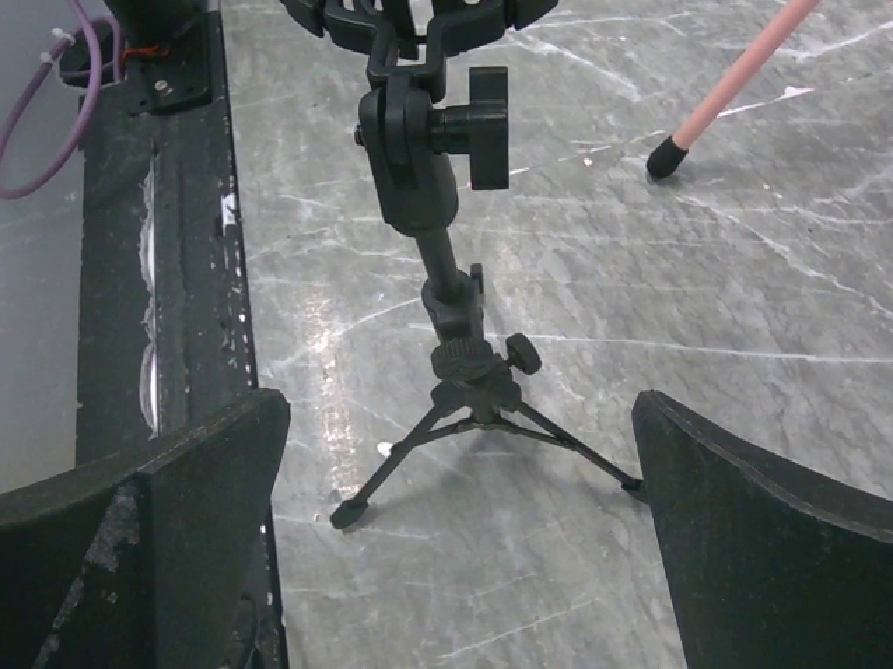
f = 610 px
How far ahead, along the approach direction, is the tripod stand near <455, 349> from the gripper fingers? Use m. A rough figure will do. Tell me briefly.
Estimated 0.06 metres.

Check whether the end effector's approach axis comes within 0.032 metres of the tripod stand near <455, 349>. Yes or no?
no

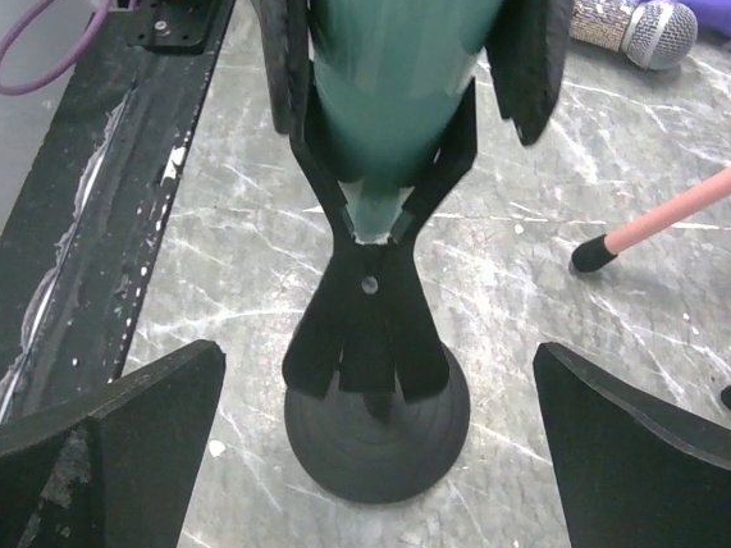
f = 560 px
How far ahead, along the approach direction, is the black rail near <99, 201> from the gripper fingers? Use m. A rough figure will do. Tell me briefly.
Estimated 0.23 metres.

